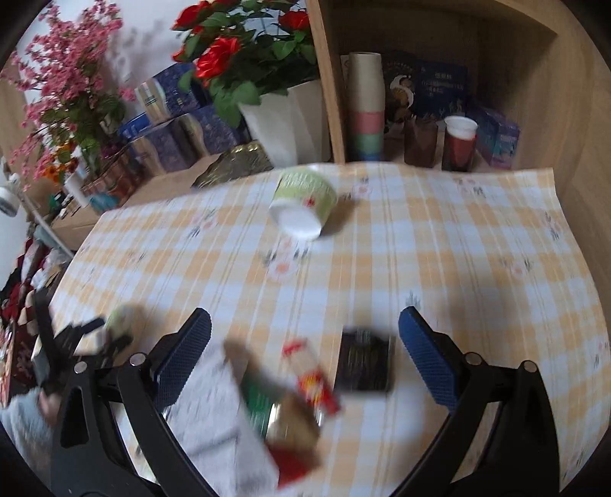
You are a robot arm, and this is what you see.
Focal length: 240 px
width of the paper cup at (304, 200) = 3in
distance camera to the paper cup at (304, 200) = 10in
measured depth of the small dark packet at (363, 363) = 7in
